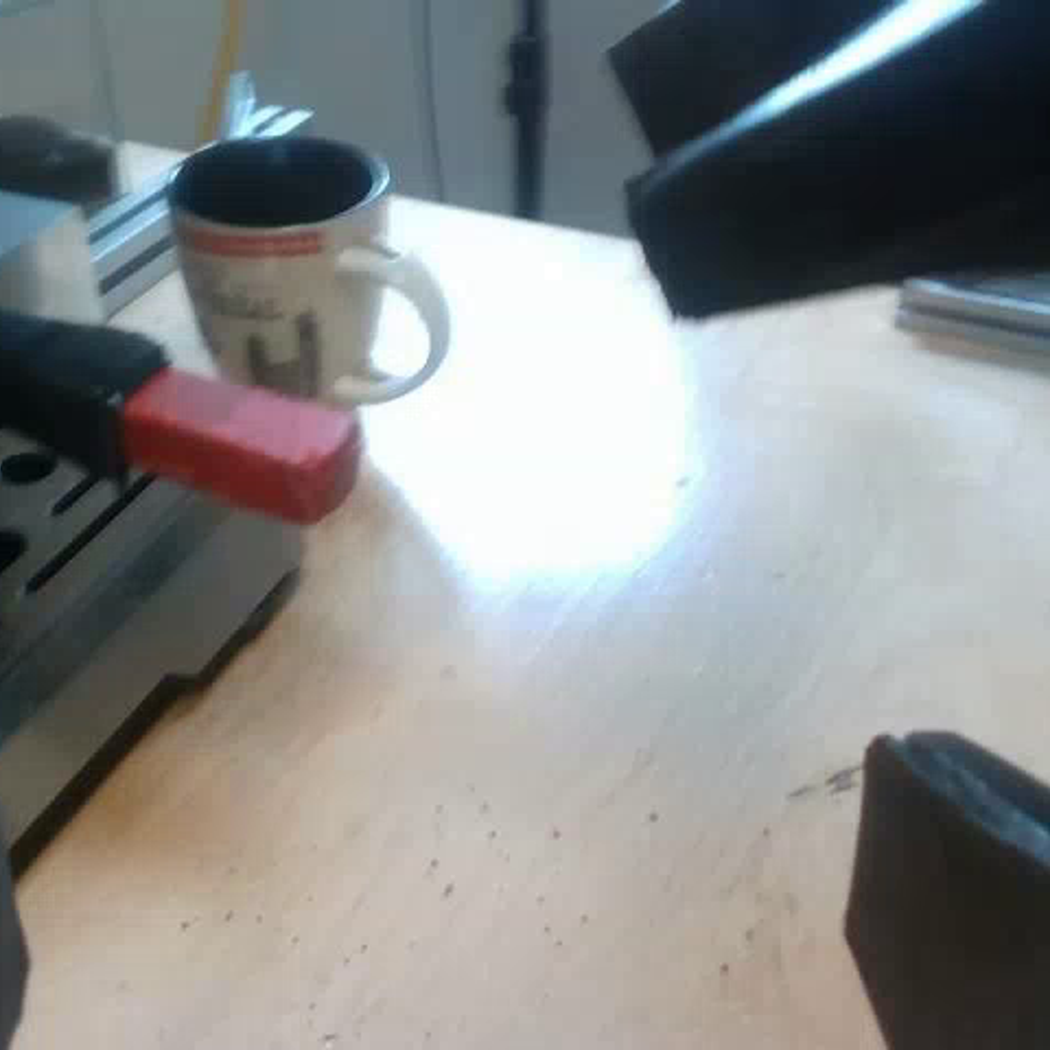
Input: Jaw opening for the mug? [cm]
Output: In reality, the mug is 7.6 centimeters wide.
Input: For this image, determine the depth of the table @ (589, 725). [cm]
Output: The table lies at roughly 40.3 centimeters from the camera.
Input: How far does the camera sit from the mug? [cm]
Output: In camera coordinates, the mug has a depth of 46.1 centimeters.
